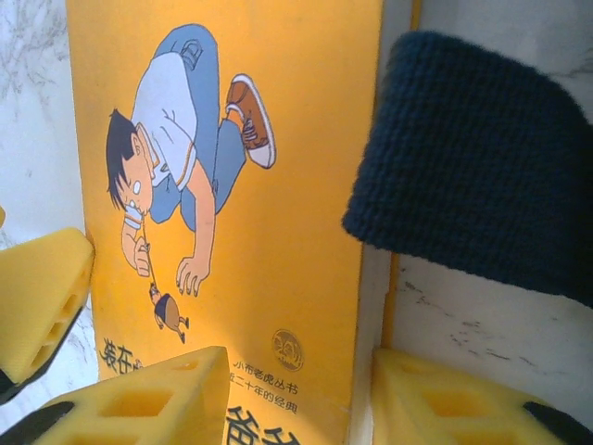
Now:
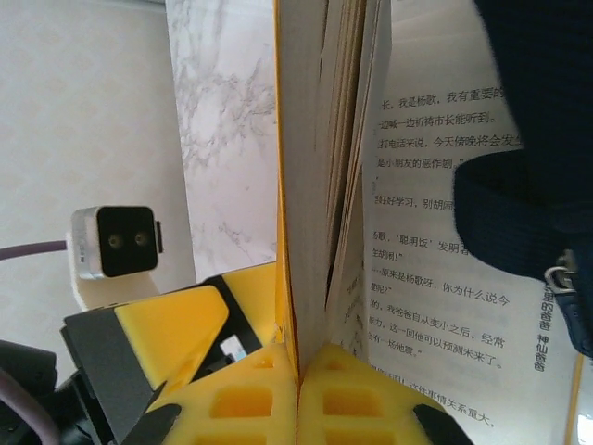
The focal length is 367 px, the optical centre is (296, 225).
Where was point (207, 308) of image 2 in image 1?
moved
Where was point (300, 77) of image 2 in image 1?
moved
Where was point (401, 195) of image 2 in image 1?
hidden
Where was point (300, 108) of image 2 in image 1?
moved
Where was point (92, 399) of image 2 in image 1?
out of view
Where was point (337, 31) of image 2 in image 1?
moved
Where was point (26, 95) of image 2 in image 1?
out of view
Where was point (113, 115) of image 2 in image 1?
out of view
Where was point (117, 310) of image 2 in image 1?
moved
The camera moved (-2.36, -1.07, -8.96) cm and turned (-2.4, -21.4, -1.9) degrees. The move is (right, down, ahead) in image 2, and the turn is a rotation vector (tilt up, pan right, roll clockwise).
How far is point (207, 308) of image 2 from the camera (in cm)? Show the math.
In image 1: it moved, so can't triangulate
Estimated depth: about 14.5 cm
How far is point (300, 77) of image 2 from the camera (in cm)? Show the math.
In image 1: it moved, so can't triangulate
Estimated depth: about 6.3 cm
